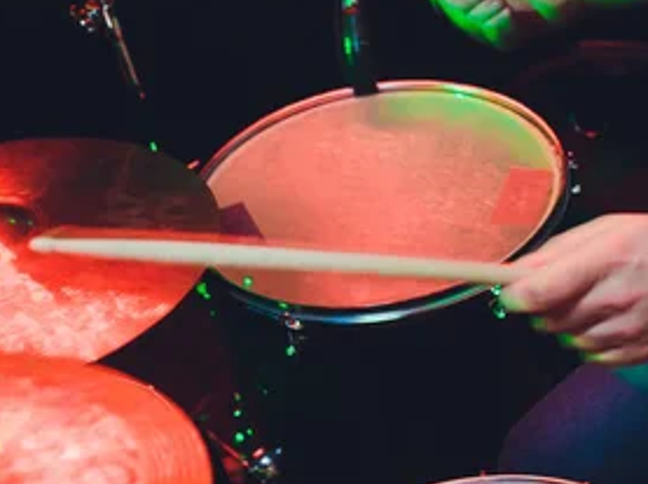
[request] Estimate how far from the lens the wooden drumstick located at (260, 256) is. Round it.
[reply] 96 centimetres
